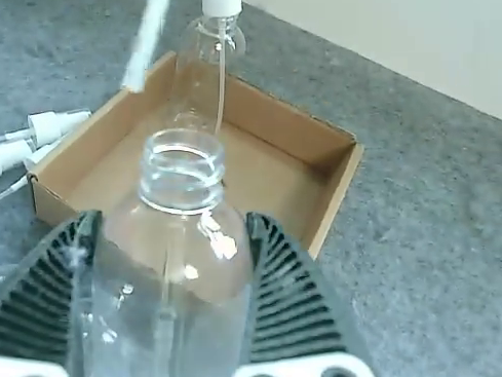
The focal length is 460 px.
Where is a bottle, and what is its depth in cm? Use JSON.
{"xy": [171, 278], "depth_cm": 10.3}
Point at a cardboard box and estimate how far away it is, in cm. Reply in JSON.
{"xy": [291, 162], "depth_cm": 34.0}
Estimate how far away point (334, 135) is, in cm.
31.5
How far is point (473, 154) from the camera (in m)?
0.381
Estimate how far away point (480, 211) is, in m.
0.340
